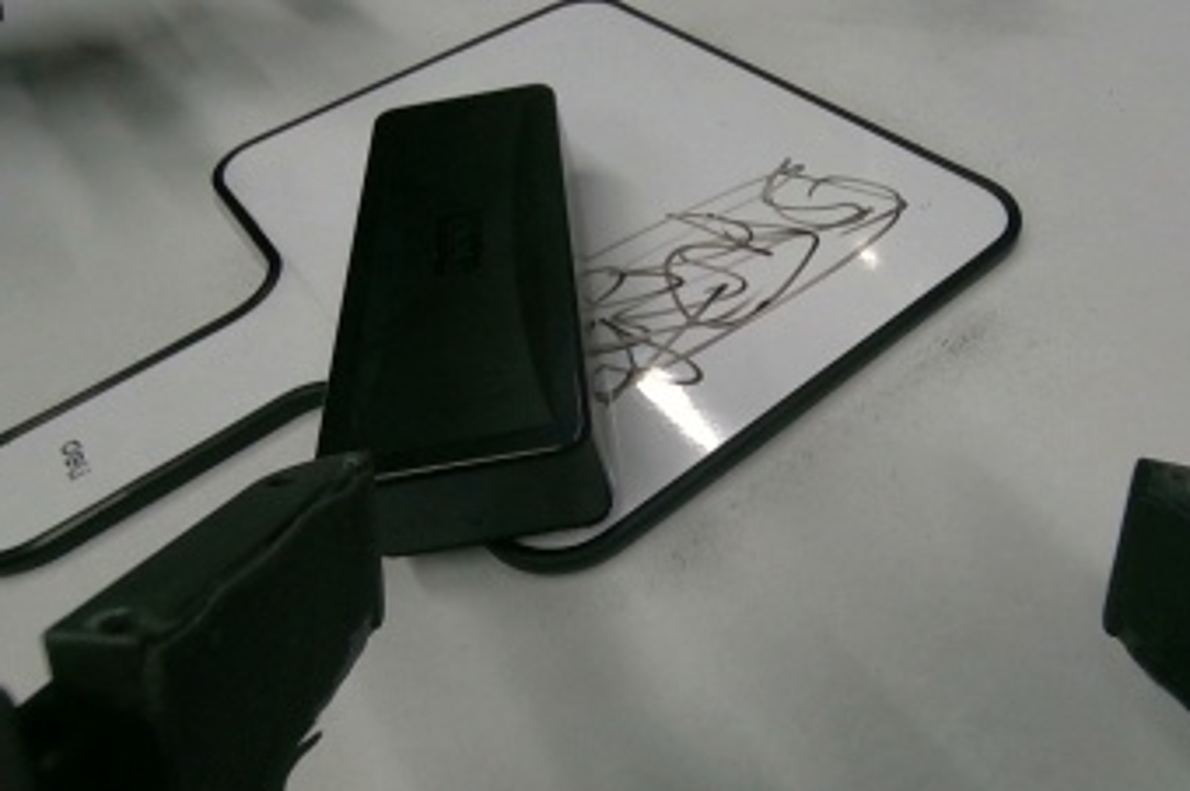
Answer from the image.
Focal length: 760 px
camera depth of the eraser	0.154 m
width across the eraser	0.048 m
